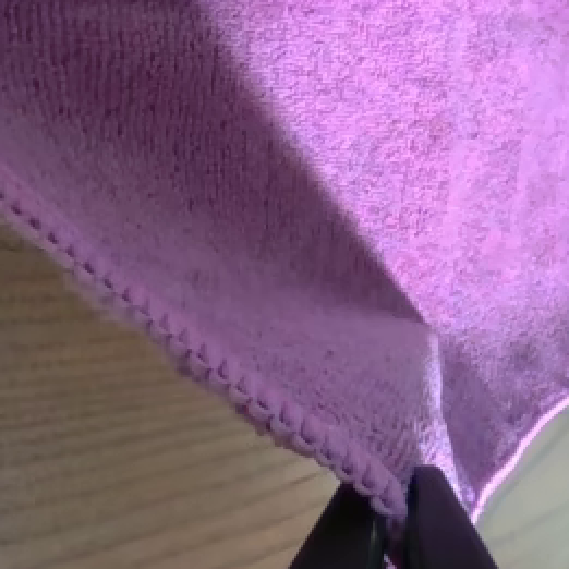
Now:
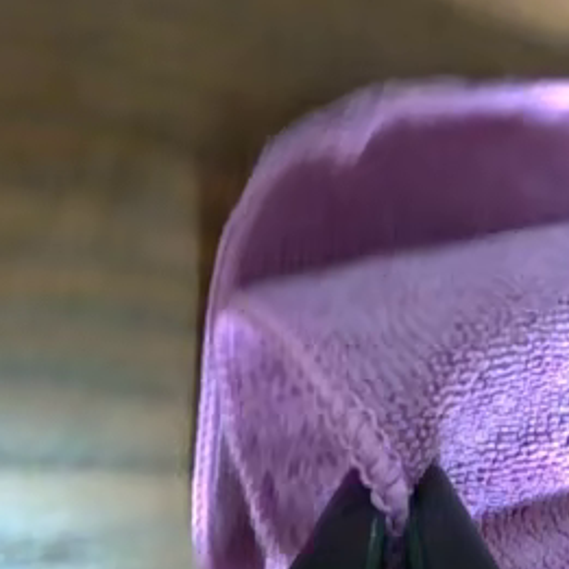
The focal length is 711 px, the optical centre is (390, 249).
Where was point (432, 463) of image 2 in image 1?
on the gripper
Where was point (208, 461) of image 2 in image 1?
out of view
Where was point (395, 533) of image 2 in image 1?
on the gripper
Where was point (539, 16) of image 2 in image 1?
out of view
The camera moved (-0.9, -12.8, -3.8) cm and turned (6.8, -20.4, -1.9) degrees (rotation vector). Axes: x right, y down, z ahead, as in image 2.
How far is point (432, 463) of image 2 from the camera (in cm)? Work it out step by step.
Same point in image 1: it moves with the camera, so can't triangulate
Depth by eye ~ 9.4 cm
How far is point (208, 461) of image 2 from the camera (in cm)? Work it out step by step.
Same point in image 1: out of view, so can't triangulate
Depth by eye ~ 13.9 cm
